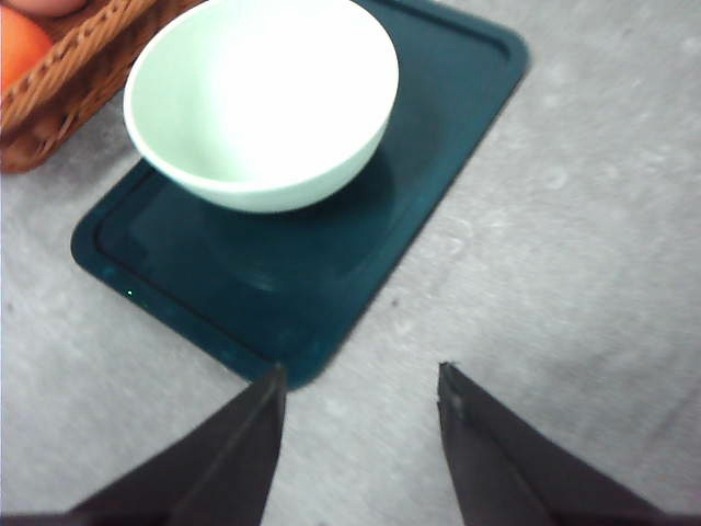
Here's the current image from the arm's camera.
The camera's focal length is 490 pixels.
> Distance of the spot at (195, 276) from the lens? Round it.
I'd estimate 26 cm.
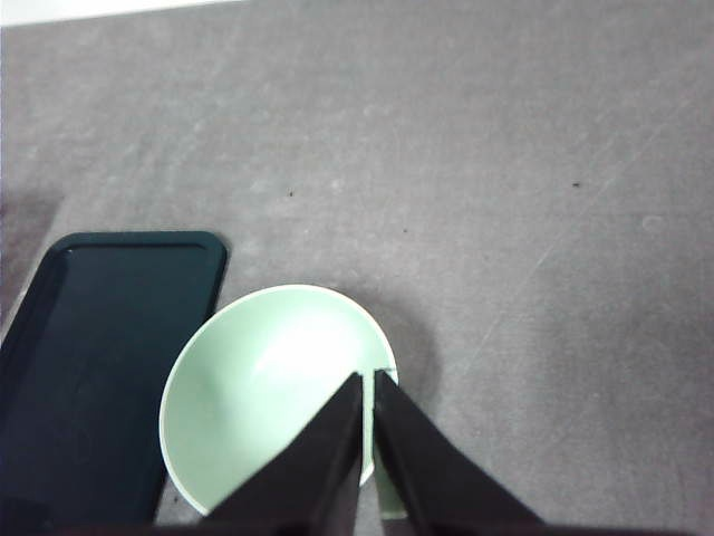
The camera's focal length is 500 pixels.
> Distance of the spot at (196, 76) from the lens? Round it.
I'd estimate 53 cm.
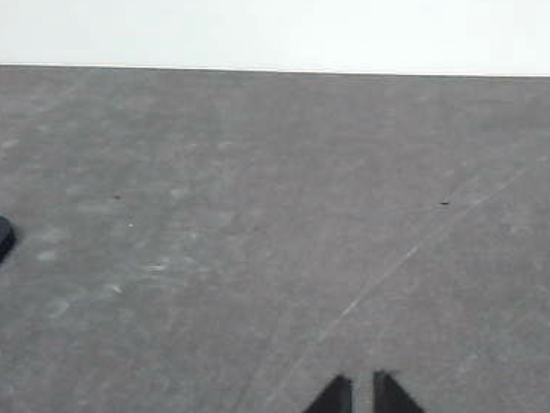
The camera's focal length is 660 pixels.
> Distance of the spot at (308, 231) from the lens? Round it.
I'd estimate 43 cm.
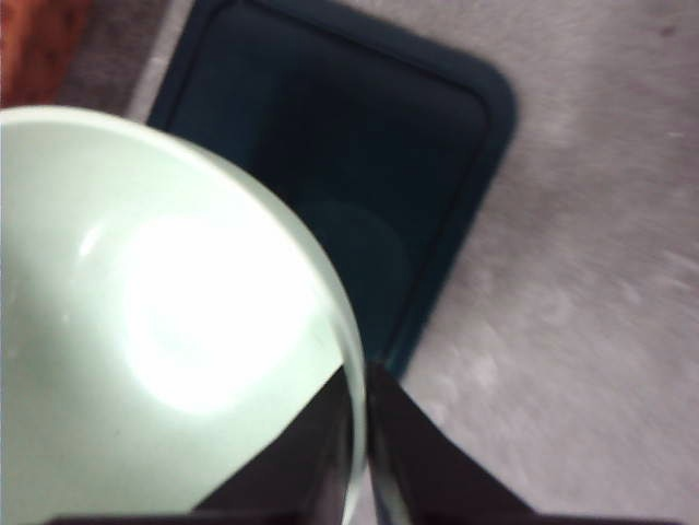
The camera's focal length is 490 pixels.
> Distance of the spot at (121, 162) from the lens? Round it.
I'd estimate 14 cm.
